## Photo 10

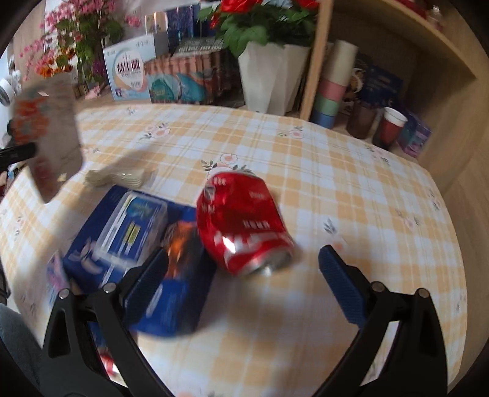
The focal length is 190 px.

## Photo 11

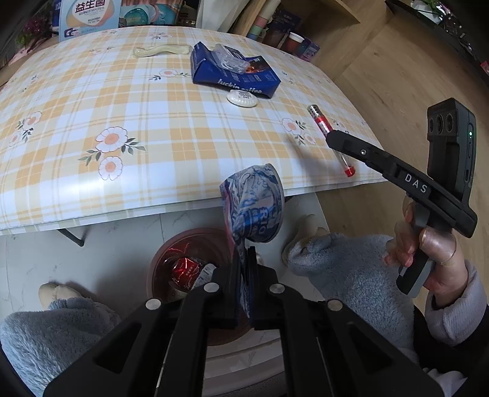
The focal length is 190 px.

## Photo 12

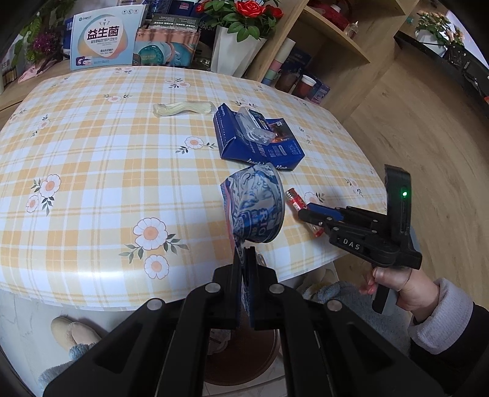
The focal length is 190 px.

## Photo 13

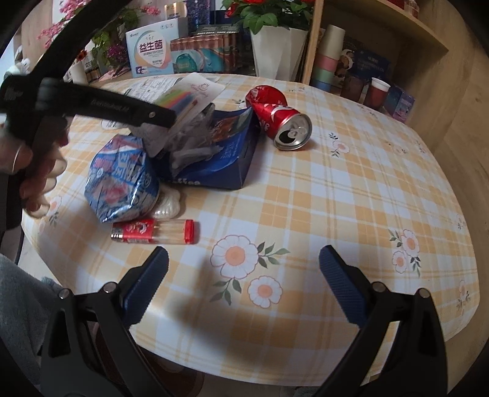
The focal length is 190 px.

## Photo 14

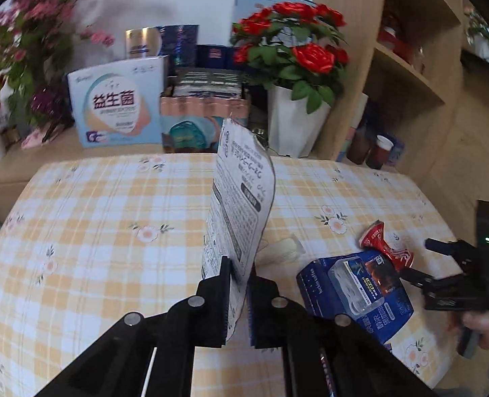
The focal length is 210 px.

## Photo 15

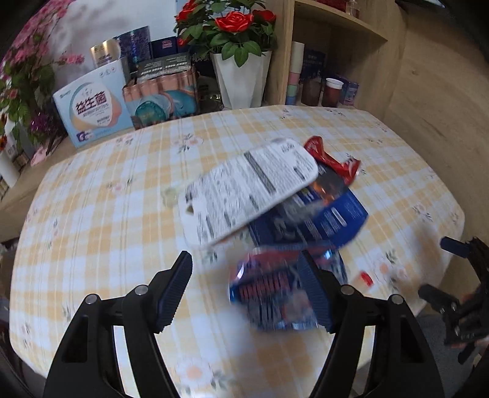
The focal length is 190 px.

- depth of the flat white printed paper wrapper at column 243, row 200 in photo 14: 9.8 centimetres
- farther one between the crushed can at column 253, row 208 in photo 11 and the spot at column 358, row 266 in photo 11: the spot at column 358, row 266 in photo 11
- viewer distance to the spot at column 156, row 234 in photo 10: 15.8 centimetres
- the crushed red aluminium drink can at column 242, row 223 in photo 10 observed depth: 15.8 centimetres
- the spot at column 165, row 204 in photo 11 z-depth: 18.2 centimetres
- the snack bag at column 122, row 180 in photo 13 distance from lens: 15.3 centimetres
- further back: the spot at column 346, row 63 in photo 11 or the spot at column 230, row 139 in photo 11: the spot at column 346, row 63 in photo 11
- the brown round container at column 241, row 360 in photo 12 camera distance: 39.6 centimetres
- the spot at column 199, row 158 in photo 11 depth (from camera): 19.5 centimetres
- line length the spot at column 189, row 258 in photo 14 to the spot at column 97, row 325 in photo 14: 15.0 centimetres
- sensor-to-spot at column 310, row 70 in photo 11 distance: 55.0 centimetres
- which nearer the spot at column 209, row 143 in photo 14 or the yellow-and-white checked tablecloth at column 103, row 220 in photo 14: the yellow-and-white checked tablecloth at column 103, row 220 in photo 14
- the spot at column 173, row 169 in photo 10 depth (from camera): 26.2 centimetres
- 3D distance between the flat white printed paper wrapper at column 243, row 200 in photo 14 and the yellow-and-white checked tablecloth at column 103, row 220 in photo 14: 28.0 centimetres
